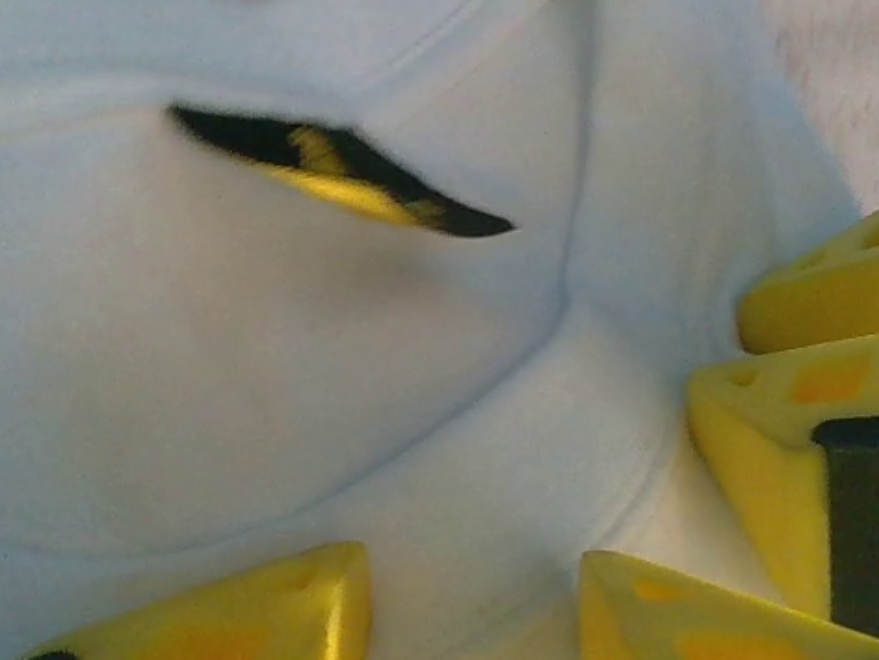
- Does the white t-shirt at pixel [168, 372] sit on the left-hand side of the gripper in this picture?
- yes
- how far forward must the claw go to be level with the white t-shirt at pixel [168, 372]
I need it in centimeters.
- 1.2 centimeters
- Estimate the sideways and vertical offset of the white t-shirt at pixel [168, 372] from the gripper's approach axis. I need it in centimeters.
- left by 4.0 centimeters; up by 2.4 centimeters
